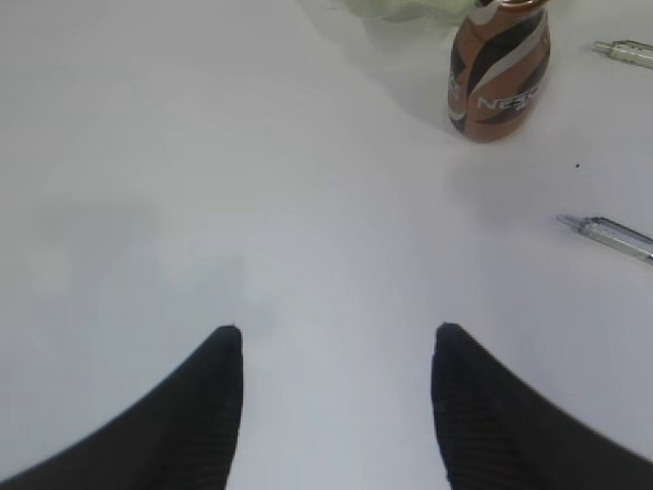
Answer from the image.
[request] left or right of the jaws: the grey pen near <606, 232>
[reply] right
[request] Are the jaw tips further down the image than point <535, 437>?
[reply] no
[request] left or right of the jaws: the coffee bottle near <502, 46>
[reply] right
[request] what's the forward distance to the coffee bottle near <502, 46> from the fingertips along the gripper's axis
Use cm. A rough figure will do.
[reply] 18 cm
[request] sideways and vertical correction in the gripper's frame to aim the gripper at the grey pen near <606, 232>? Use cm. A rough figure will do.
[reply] 18 cm right, then 5 cm down
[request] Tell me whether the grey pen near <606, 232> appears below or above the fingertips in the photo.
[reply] above
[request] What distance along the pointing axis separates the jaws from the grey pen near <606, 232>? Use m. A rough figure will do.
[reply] 0.20 m
